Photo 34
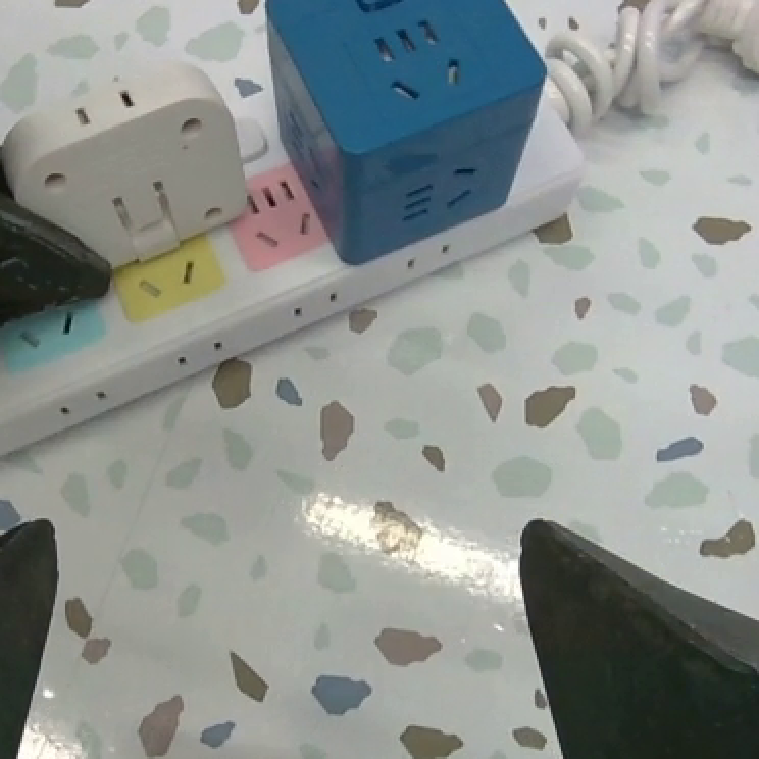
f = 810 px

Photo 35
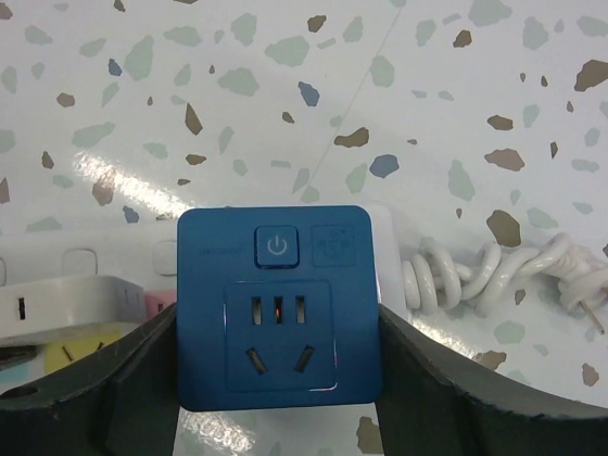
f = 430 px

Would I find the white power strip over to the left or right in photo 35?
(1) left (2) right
(1)
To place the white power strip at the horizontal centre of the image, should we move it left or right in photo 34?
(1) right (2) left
(1)
